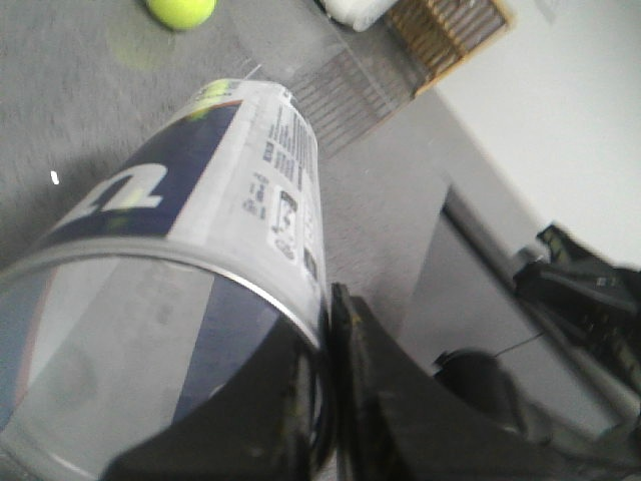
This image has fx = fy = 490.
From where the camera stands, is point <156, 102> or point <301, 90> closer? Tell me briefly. Going with point <156, 102>.
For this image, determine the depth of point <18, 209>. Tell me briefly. Maybe 0.260 m.
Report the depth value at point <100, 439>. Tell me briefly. The camera is 0.125 m from point <100, 439>.
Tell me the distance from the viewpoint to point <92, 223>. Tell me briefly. The camera is 0.097 m from point <92, 223>.
